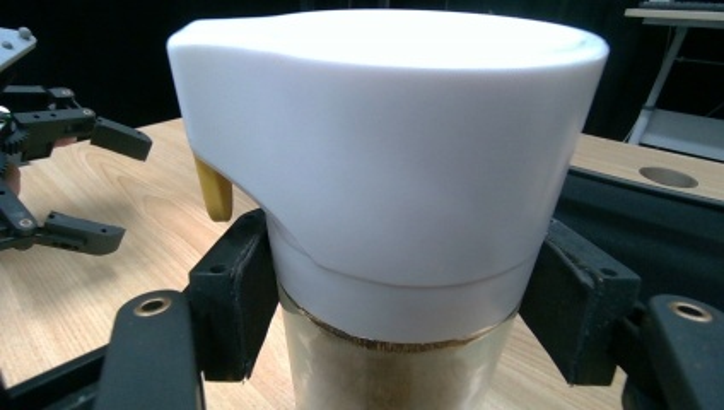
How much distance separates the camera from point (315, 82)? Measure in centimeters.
4.6 centimeters
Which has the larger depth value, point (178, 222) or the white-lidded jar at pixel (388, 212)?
point (178, 222)
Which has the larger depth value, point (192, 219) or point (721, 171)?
point (721, 171)
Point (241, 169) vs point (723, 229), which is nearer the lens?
point (241, 169)
